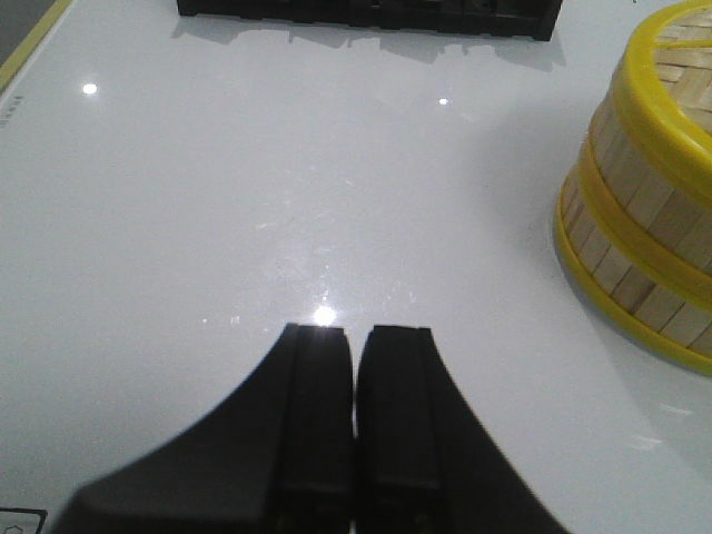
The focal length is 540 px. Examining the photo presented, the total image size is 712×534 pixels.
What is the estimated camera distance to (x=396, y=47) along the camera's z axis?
1.882 ft

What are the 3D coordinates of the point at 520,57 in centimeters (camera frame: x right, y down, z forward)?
(16.9, -19.2, 56.9)

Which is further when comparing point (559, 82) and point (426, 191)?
point (559, 82)

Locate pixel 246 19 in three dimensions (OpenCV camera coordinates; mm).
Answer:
(-120, -243, 598)

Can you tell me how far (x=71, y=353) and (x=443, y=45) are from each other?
1.488 feet

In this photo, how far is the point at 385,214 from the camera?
1.398 ft

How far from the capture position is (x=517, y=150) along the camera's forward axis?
1.571ft

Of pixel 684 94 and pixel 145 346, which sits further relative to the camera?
pixel 145 346

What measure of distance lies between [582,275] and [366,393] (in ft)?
1.060

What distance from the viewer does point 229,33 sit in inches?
22.84

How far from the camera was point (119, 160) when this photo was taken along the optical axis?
0.453m

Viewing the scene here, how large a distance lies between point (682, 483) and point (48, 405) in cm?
36.5

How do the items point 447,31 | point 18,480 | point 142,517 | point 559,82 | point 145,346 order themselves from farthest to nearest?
point 447,31
point 559,82
point 145,346
point 18,480
point 142,517

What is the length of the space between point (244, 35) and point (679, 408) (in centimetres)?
51.2

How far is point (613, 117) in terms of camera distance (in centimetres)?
33.3

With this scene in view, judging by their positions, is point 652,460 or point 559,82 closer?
point 652,460

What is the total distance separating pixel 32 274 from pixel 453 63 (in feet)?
1.381

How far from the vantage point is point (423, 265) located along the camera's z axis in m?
0.396

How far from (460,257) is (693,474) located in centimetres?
18.9

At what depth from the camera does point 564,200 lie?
16.09 inches

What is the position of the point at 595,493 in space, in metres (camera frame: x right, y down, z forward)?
(0.131, 0.138, 0.302)

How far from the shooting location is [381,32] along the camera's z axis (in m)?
0.591

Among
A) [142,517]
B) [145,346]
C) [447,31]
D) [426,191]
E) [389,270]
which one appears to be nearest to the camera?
[142,517]
